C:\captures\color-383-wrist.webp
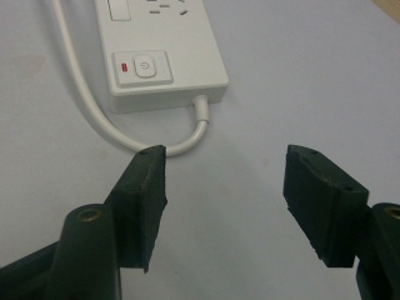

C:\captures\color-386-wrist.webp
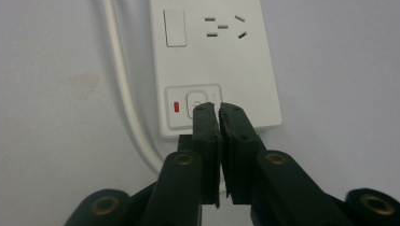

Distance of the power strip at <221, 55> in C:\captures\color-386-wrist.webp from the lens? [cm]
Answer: 16.5 centimeters.
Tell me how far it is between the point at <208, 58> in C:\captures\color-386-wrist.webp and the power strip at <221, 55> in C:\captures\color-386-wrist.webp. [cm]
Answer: 1.0 centimeters.
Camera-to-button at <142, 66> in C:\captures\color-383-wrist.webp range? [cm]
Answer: 18.5 centimeters.
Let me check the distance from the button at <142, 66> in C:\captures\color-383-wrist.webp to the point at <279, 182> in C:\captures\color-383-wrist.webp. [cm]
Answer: 13.1 centimeters.
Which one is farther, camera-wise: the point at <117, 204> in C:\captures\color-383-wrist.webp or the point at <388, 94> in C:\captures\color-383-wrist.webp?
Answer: The point at <388, 94> in C:\captures\color-383-wrist.webp.
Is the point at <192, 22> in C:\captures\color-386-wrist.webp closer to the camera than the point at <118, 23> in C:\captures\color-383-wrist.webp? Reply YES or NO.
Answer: YES.
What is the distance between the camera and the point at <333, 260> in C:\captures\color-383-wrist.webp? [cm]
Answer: 7.3 centimeters.
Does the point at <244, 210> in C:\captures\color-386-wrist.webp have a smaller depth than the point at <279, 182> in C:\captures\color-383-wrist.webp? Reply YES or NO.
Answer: YES.
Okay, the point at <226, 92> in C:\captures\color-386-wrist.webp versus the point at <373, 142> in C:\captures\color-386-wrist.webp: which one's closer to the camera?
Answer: The point at <226, 92> in C:\captures\color-386-wrist.webp.
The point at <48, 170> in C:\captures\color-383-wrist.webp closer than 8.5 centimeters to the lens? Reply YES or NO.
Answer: NO.
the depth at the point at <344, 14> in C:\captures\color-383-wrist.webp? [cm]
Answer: 30.8 centimeters.
